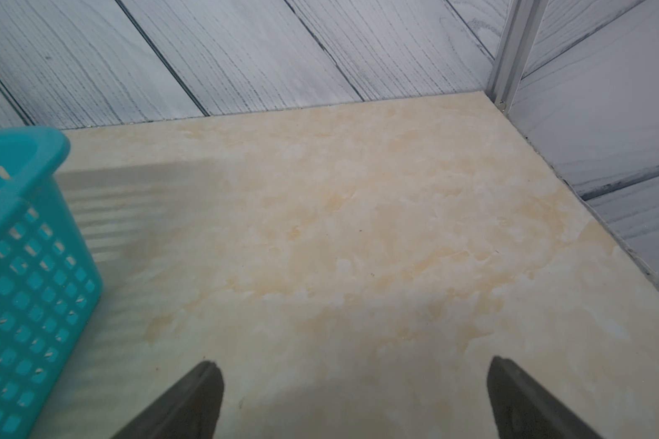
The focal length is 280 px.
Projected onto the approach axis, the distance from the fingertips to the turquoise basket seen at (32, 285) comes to five centimetres.
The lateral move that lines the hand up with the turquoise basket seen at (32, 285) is seventeen centimetres to the left.
